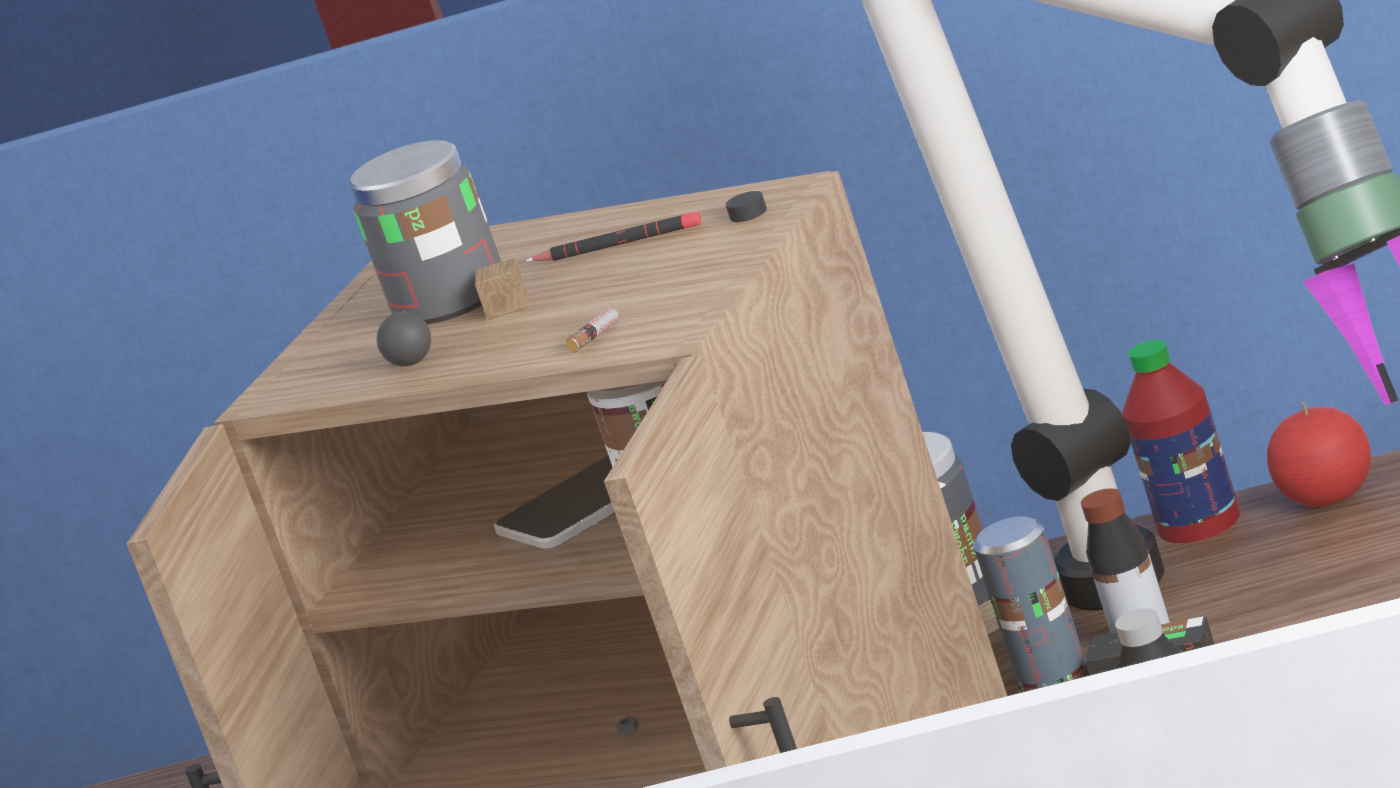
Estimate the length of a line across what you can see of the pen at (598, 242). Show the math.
True size ≈ 12.7 cm
Edge pixels: (526, 260), (700, 217)
Size in pixels = √((700 − 526)² + (260 − 217)²) = 179 px
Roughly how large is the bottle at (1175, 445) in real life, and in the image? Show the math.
True size ≈ 16.1 cm
Edge pixels: (1145, 342), (1203, 539)
Size in pixels = √((1203 − 1145)² + (539 − 342)²) = 205 px
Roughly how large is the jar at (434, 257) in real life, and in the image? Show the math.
True size ≈ 12.2 cm
Edge pixels: (396, 149), (456, 316)
Size in pixels = √((456 − 396)² + (316 − 149)²) = 177 px
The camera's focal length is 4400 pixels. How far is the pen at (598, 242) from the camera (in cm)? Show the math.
Depth = focal length × true size ÷ size in pixels = 4400 × 12.7 ÷ 179 = 312.2 cm
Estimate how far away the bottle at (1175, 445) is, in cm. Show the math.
Depth = focal length × true size ÷ size in pixels = 4400 × 16.1 ÷ 205 = 345.6 cm
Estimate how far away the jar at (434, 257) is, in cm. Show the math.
Depth = focal length × true size ÷ size in pixels = 4400 × 12.2 ÷ 177 = 303.3 cm
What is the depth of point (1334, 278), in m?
3.020
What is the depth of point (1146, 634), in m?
2.996
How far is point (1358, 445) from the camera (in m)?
3.353
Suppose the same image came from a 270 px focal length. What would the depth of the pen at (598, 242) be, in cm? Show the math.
Depth = focal length × true size ÷ size in pixels = 270 × 12.7 ÷ 179 = 19.2 cm
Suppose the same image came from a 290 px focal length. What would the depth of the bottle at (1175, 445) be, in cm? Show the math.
Depth = focal length × true size ÷ size in pixels = 290 × 16.1 ÷ 205 = 22.8 cm
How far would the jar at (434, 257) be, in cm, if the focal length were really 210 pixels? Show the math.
Depth = focal length × true size ÷ size in pixels = 210 × 12.2 ÷ 177 = 14.5 cm
